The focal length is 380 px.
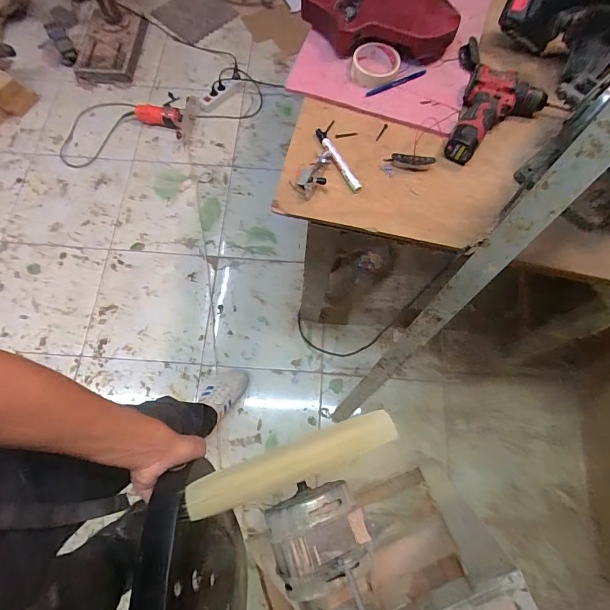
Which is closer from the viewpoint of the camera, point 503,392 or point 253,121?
point 503,392

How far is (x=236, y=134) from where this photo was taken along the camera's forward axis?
5.162ft

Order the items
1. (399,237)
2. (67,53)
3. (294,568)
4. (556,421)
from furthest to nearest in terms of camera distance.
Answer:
1. (67,53)
2. (556,421)
3. (399,237)
4. (294,568)

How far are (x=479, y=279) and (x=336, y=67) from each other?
494 mm

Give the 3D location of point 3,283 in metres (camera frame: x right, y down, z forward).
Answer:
(-1.050, -0.073, 1.335)

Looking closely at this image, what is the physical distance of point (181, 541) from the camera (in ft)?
1.474

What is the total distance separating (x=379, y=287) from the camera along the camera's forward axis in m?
1.330

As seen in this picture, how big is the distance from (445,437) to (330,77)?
1.040 meters

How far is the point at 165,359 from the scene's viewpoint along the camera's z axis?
49.63 inches

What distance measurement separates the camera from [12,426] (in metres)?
0.339

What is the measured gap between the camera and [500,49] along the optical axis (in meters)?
0.784

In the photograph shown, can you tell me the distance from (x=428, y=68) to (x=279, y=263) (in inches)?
30.78

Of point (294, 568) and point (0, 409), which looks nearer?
point (0, 409)

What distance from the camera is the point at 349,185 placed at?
65.7 centimetres

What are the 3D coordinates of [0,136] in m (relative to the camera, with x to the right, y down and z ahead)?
(-1.187, -0.657, 1.492)

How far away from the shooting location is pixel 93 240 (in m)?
1.399

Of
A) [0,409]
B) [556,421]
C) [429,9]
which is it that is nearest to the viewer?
[0,409]

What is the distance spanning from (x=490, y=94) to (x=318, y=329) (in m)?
0.829

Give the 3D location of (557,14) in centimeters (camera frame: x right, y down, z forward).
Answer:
(46.6, -53.7, 70.7)

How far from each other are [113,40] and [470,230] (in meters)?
1.770

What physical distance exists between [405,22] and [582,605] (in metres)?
1.503

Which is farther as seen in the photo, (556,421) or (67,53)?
(67,53)

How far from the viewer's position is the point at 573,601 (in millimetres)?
1051
